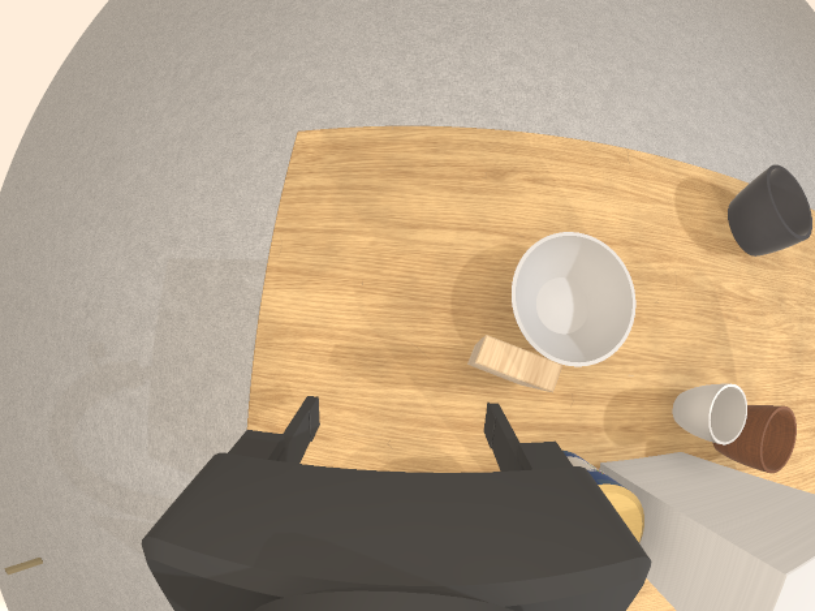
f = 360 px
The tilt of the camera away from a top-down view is 12°.
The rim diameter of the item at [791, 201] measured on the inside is 74 mm.
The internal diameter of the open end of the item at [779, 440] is 54 mm.
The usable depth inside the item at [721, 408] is 61 mm.
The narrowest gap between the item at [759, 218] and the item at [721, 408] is 167 mm.
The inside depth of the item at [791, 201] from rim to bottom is 77 mm.
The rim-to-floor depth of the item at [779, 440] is 76 mm.
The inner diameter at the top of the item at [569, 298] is 101 mm.
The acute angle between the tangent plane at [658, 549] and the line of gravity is 0°.
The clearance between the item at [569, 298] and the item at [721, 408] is 89 mm.
